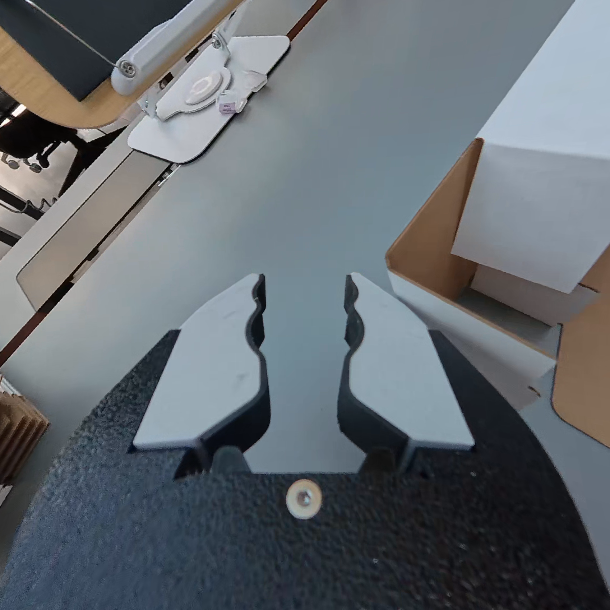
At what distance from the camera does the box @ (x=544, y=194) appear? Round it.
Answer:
It's roughly 9 cm from the lens.
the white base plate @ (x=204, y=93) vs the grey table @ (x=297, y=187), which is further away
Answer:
The white base plate is more distant.
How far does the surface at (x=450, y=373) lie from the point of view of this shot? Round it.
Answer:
Its depth is about 8 cm.
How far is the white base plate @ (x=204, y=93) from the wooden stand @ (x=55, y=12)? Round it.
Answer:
My estimate is 17 cm.
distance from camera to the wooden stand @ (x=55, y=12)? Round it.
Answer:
Maybe 21 cm.
